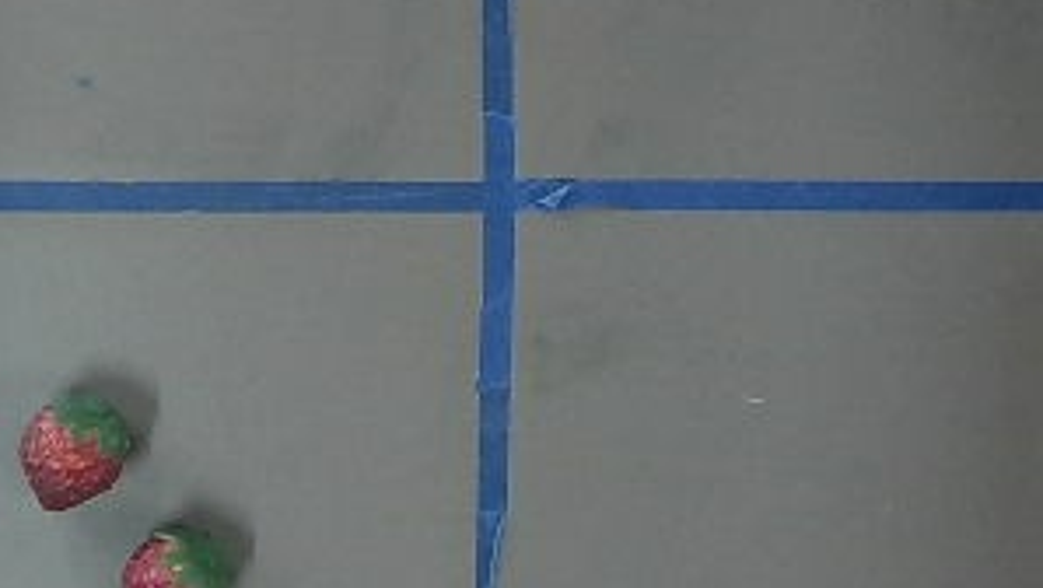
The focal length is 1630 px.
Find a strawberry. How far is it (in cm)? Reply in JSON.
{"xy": [78, 442], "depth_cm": 48.8}
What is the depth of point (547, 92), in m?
0.512
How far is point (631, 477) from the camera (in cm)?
51.8
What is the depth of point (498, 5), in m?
0.510
